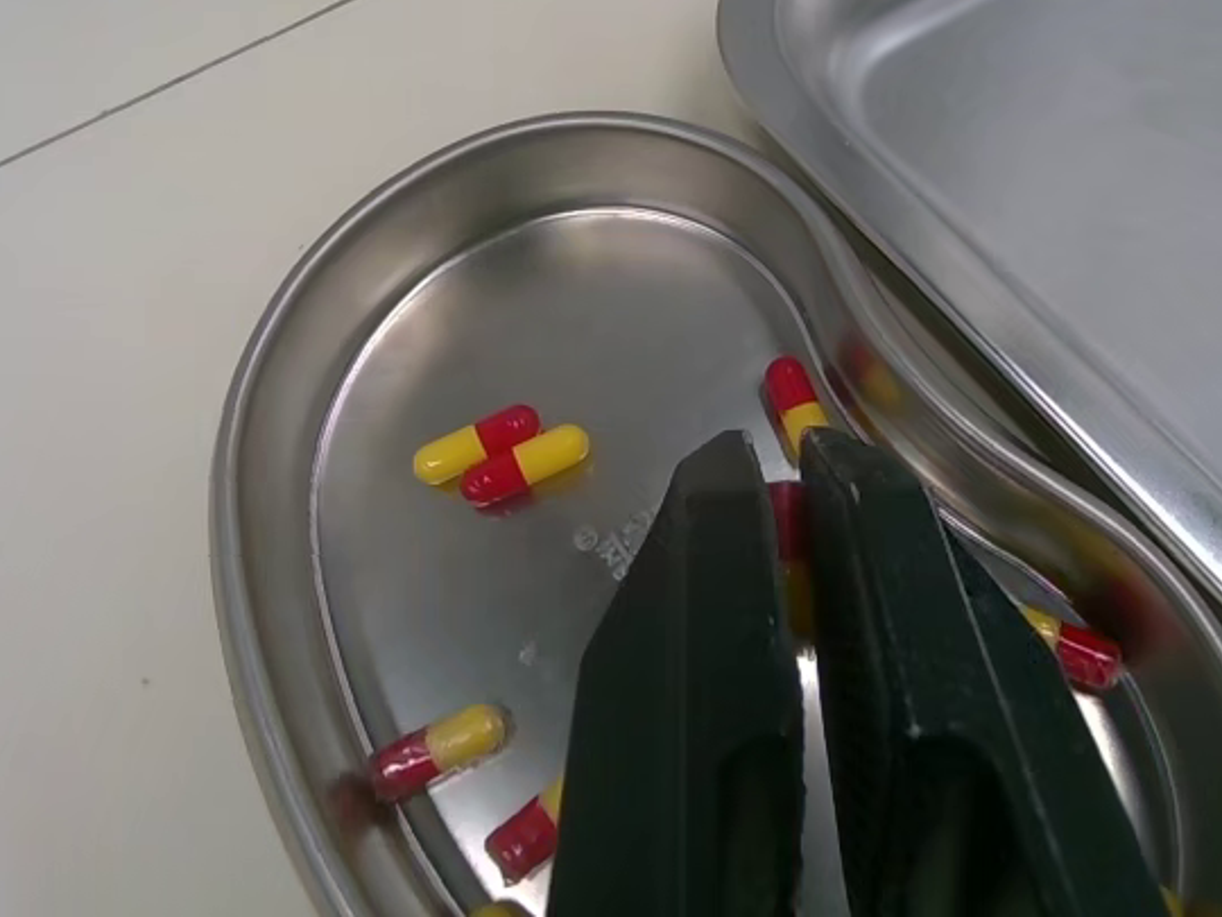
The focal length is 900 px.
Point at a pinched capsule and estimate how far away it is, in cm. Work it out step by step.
Position in the image: (453, 453)
Endpoints: (415, 474), (536, 413)
Apparent size = √((536 − 415)² + (474 − 413)²) = 136 px
Real size ≈ 2.3 cm
Distance from the camera = focal length × real size ÷ apparent size = 900 × 2.3 ÷ 136 = 15.2 cm
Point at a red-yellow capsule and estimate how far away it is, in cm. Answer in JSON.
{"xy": [458, 741], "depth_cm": 13.3}
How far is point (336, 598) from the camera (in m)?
0.141
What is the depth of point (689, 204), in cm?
17.0
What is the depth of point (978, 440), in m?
0.138
